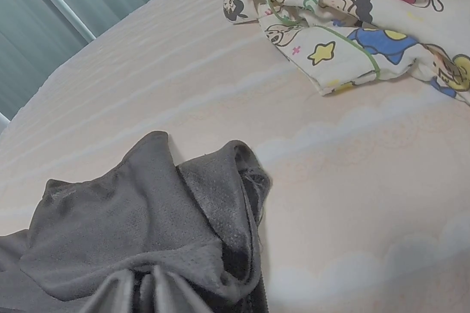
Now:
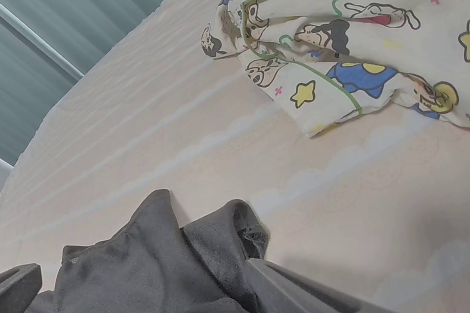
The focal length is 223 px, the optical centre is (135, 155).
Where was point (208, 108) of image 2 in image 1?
[221, 64]
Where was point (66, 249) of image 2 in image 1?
[50, 183]
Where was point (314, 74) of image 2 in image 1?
[335, 35]
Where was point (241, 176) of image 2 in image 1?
[247, 124]
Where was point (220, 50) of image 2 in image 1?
[241, 14]
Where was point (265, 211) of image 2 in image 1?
[269, 159]
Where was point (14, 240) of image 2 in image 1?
[1, 184]
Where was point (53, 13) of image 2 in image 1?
out of view
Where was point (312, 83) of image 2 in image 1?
[332, 43]
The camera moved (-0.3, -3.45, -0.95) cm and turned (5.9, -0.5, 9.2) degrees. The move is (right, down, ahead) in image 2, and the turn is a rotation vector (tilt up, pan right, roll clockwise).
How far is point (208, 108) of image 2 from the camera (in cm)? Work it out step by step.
Same point in image 1: (221, 64)
Lens distortion: too large to triangulate
Depth ~ 23.2 cm
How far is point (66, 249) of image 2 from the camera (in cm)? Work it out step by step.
Same point in image 1: (50, 183)
Lens distortion: too large to triangulate
Depth ~ 20.5 cm
